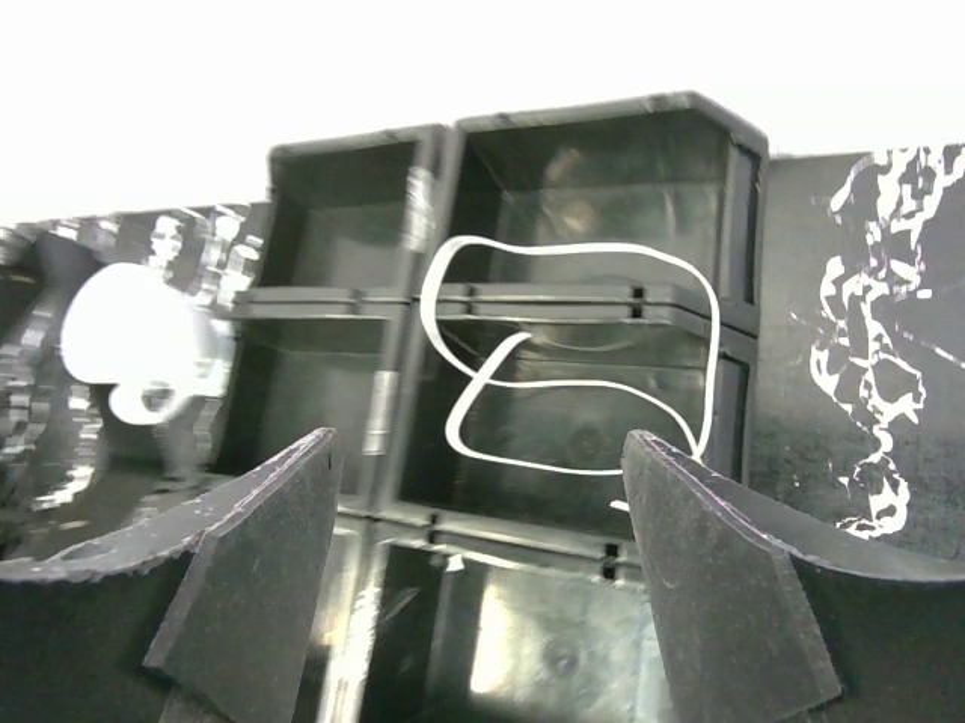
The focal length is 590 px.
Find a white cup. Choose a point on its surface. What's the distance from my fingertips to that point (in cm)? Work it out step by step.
Where the fingertips would meet: at (481, 444), depth ≈ 14.9 cm
White cup: at (136, 335), depth ≈ 39.9 cm
Ahead = object depth - fingertip depth = 39.9 - 14.9 = 25.0 cm
Right of the fingertips ≈ -23.8 cm
Down from the fingertips ≈ -4.2 cm
Straight-line distance = sqrt(ahead^2 + right^2 + down^2) = sqrt(25.0^2 + (-23.8)^2 + (-4.2)^2) = 34.8 cm
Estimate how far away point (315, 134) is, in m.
0.406
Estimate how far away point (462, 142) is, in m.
0.355
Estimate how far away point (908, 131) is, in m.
0.324
